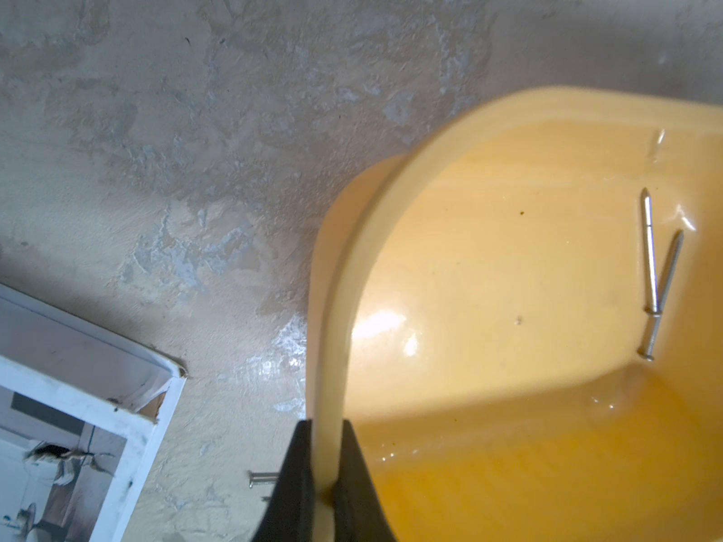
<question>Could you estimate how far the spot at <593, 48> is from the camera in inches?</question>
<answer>6.4 inches</answer>
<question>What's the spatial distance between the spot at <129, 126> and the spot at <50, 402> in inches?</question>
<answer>5.1 inches</answer>
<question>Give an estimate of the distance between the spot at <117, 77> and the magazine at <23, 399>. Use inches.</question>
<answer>5.9 inches</answer>
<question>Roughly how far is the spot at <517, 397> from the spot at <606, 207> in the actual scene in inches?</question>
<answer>4.2 inches</answer>
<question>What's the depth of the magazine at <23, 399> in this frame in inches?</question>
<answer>4.9 inches</answer>
